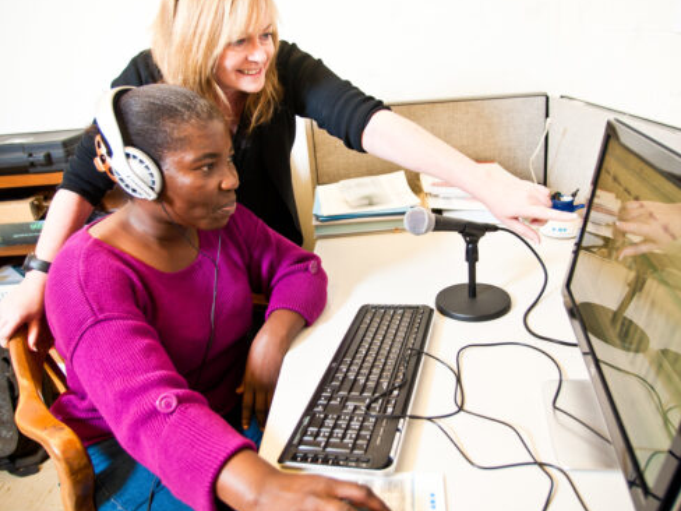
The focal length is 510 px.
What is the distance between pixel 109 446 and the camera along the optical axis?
3.16ft

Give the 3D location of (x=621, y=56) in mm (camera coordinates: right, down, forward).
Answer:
(686, -485, 1192)

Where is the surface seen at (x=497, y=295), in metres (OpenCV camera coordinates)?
(0.33, 0.08, 1.04)

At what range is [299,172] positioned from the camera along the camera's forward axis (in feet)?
6.82

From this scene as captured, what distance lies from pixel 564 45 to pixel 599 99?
43 cm

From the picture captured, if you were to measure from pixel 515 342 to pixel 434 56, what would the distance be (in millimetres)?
1333

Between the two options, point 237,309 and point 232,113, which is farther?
point 232,113

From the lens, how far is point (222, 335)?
102 cm

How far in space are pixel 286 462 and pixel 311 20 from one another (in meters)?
1.66

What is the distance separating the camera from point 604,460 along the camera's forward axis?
2.08 ft

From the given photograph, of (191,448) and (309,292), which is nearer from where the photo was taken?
(191,448)

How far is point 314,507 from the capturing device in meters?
0.57

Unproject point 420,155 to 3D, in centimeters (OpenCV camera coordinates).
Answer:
(18, -22, 111)

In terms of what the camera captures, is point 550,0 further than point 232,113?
Yes

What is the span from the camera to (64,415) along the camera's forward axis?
0.97 m

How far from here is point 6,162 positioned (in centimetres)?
187

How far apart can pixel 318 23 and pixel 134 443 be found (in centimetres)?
163

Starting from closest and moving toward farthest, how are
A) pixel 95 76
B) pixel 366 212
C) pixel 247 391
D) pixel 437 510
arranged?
1. pixel 437 510
2. pixel 247 391
3. pixel 366 212
4. pixel 95 76

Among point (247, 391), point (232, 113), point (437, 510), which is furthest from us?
point (232, 113)

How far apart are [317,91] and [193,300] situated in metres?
0.61

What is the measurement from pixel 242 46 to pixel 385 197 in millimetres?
639

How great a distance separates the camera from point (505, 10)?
1769 mm

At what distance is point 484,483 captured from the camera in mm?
627
